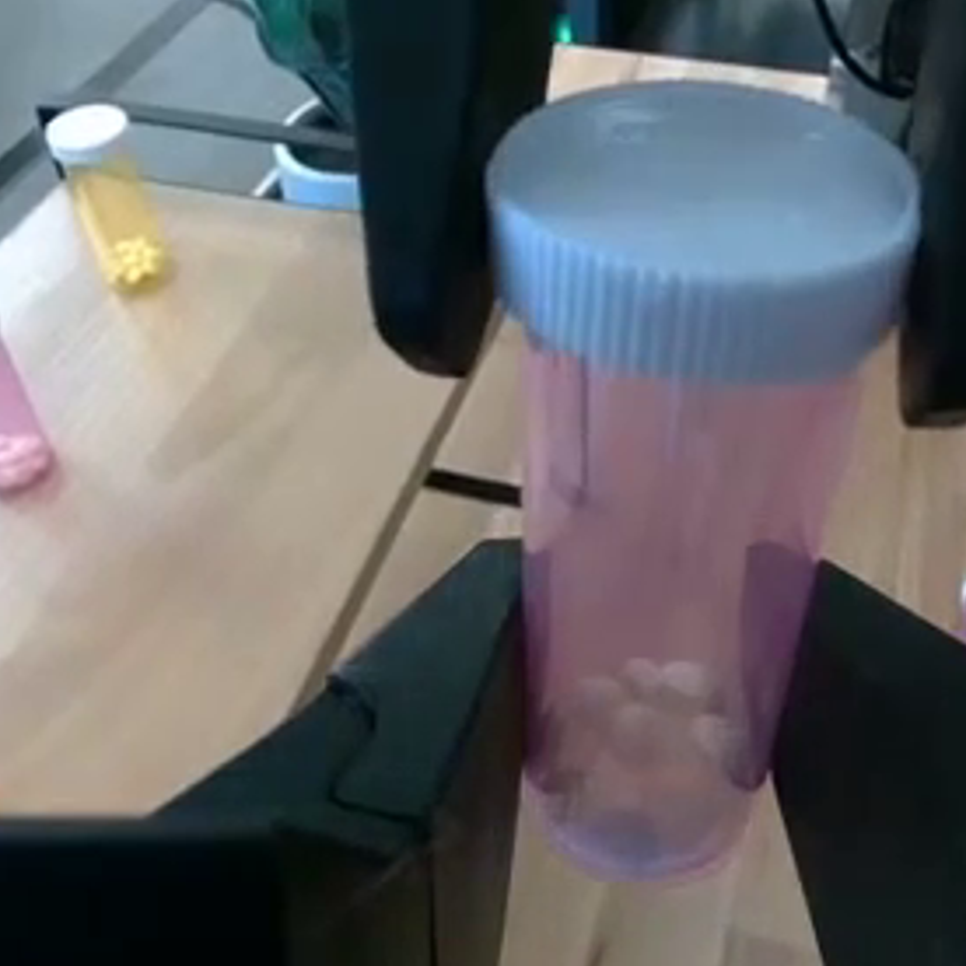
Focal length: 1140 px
Horizontal direction for moving the potted plant to the white cap at (708, 204)? (left/right) right
For the yellow bottle at (117, 218) to reach the location of the potted plant at (295, 5), what distances along the camera's left/right, up/down and forward/back are needed? Roughly is fine. right: 3 centimeters, up: 13 centimeters and forward: 15 centimeters
Is the potted plant supposed to come closer to the camera or go farther from the camera to get to the white cap at (708, 204)? closer
The direction from the potted plant to the white cap at (708, 204) in the image: down or up? down
In terms of width, is the white cap at (708, 204) smaller than 1 centimeter? True or false? false
